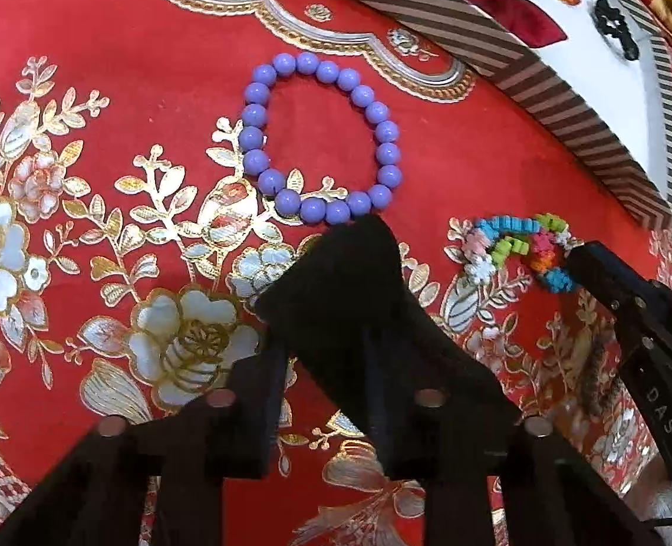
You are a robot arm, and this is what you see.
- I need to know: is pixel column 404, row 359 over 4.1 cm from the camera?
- Yes
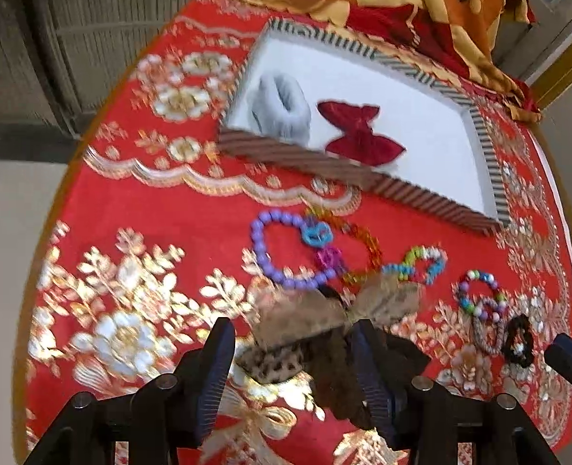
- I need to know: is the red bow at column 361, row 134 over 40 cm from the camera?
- No
